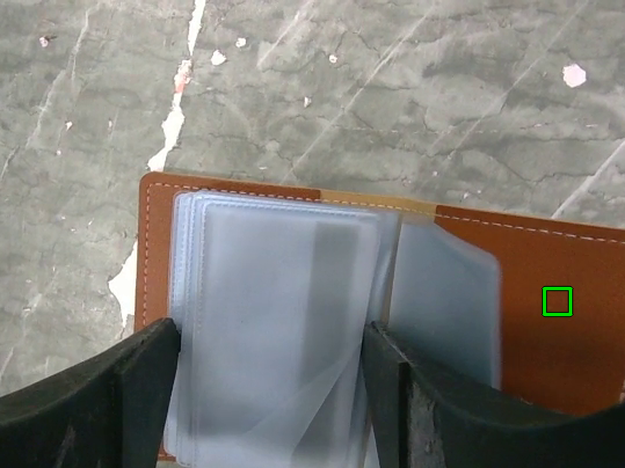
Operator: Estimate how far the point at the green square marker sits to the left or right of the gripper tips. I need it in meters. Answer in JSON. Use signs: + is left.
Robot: {"left_m": -0.093}
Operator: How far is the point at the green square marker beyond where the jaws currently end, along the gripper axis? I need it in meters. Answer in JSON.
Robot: {"value_m": 0.007}
